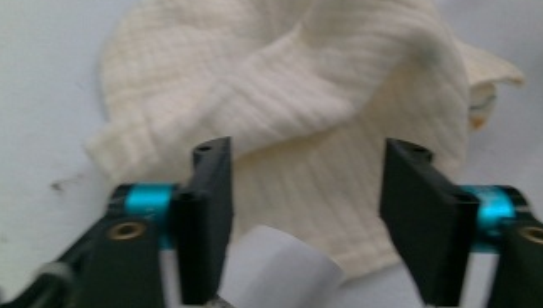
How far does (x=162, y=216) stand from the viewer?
7.5 centimetres

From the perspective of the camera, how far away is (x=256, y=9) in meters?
0.218

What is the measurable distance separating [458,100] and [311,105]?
5.2cm

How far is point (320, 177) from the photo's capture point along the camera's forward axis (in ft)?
0.487

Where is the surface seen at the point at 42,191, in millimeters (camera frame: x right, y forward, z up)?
(-98, 157, -16)

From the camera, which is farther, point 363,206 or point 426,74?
point 363,206

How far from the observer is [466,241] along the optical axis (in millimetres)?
69

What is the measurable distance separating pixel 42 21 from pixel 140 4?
5.7 cm

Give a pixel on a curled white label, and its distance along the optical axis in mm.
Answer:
(278, 283), 128 mm

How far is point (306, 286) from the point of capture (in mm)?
131

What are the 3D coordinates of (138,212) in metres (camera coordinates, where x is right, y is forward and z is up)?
(-0.027, 0.074, -0.012)

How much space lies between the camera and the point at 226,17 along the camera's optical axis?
8.51 inches

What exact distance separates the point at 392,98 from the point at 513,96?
0.398 ft

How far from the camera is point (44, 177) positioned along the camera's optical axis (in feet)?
0.526

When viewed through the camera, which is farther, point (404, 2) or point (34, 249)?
point (34, 249)

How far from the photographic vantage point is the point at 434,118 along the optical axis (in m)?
0.130

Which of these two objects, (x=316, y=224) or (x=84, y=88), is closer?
(x=316, y=224)

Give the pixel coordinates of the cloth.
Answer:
[295,91]

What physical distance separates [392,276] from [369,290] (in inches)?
0.46
